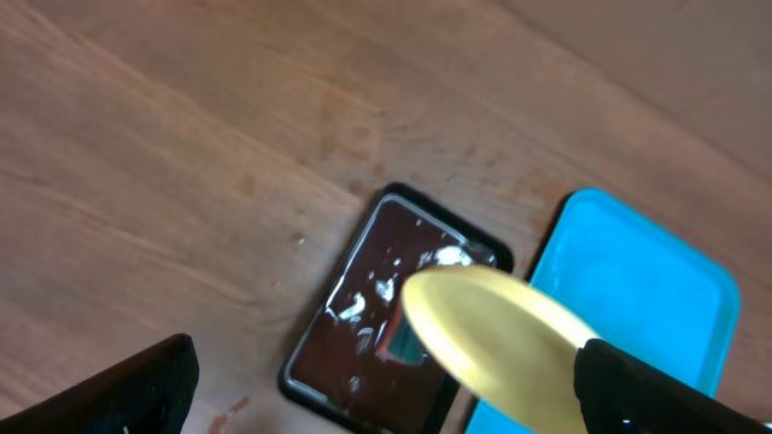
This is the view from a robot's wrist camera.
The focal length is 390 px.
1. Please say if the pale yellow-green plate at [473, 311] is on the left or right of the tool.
Horizontally, the pale yellow-green plate at [473, 311] is offset from the gripper to the right.
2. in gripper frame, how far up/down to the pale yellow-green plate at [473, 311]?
The up/down offset of the pale yellow-green plate at [473, 311] from the tool axis, in the gripper's frame, is 12.0cm down.
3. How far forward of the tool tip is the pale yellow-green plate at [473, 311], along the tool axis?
Measured along the approach axis, the fingertips are short of the pale yellow-green plate at [473, 311] by 16.3cm.
